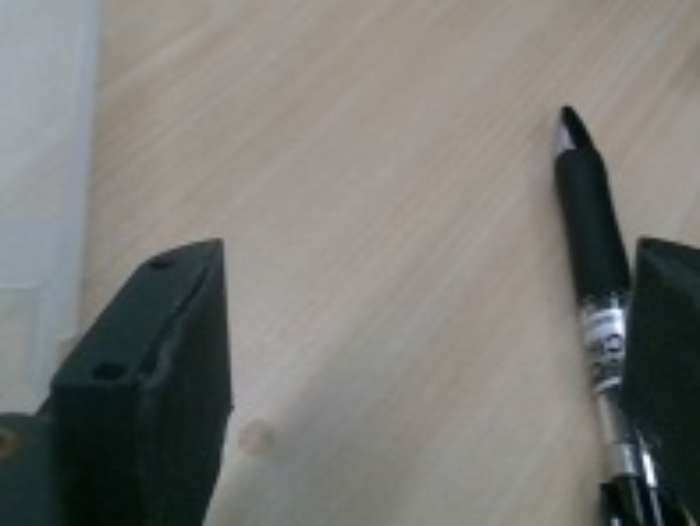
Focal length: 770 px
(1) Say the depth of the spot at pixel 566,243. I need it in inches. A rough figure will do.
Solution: 7
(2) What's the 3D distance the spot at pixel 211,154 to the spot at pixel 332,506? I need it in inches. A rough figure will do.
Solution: 3
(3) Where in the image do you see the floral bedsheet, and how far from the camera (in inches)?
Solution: Floral bedsheet not found.
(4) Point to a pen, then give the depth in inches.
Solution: 591,222, 6 inches
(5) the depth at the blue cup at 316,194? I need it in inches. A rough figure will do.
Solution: Not in the image.
